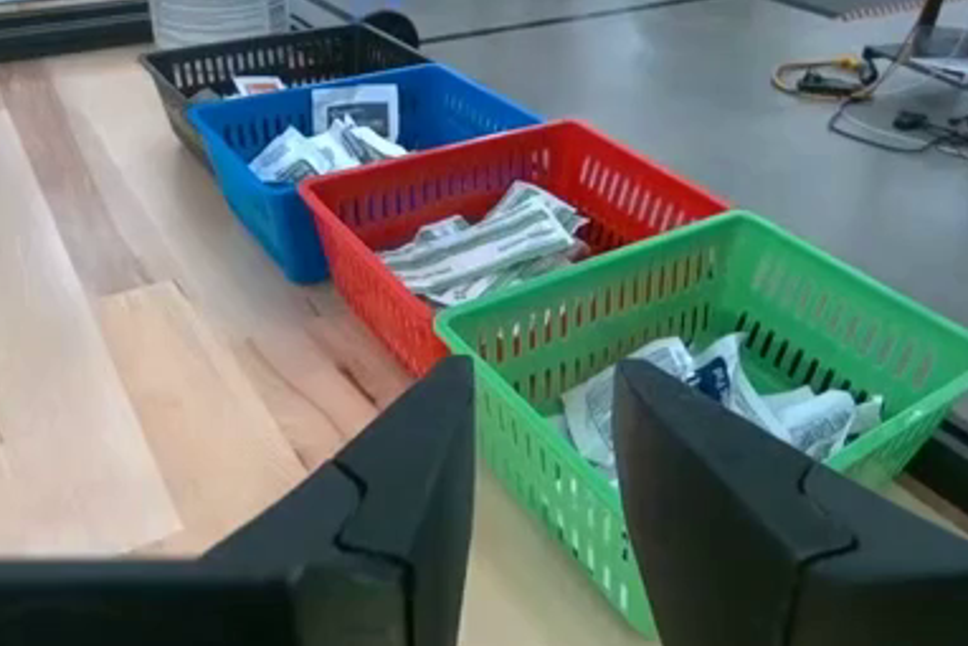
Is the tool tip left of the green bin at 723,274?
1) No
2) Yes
2
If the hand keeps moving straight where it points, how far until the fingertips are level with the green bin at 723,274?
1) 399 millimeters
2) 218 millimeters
2
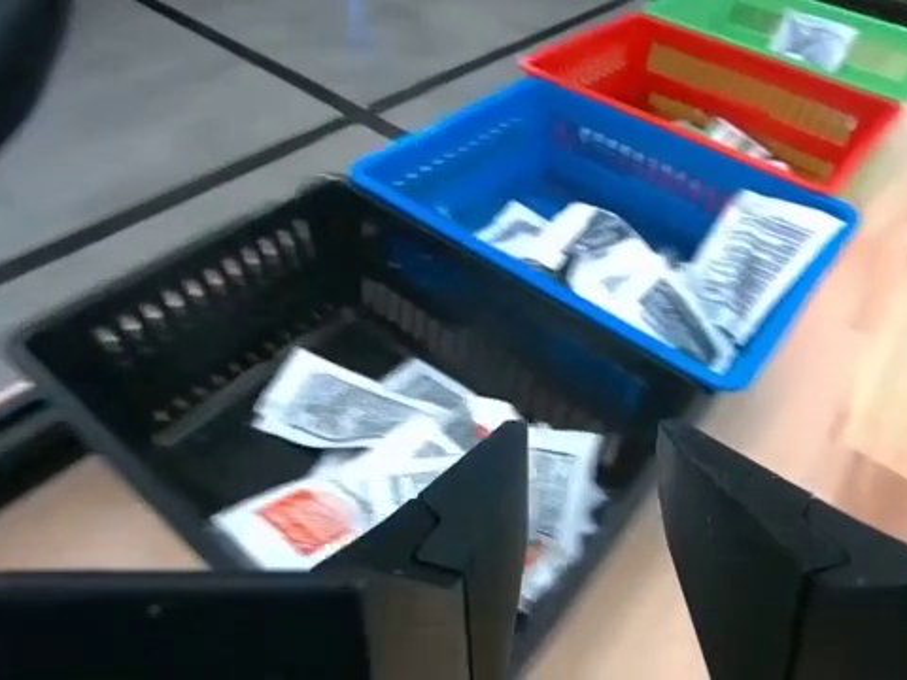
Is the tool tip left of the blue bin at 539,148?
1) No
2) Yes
1
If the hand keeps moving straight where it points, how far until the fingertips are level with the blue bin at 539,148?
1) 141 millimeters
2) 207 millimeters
2
